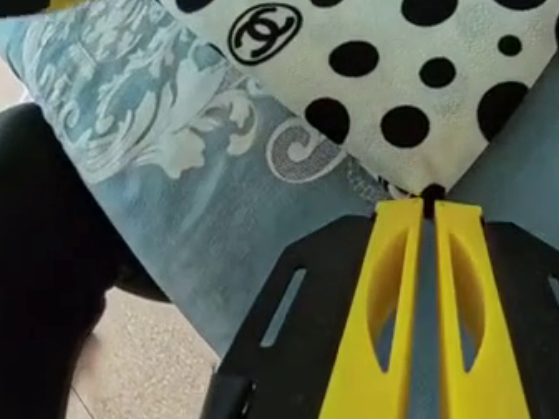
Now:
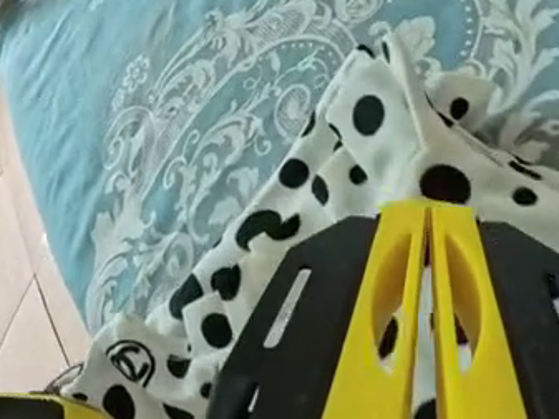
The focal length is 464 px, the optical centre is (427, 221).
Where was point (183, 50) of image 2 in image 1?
out of view
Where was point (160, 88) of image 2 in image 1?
out of view
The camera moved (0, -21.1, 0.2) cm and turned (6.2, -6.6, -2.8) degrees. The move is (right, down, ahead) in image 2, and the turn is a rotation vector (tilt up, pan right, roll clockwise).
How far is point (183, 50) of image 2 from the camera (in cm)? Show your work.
Match in image 1: out of view, so can't triangulate
Estimated depth ≈ 39.1 cm
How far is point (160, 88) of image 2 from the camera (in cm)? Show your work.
Match in image 1: out of view, so can't triangulate
Estimated depth ≈ 38.8 cm
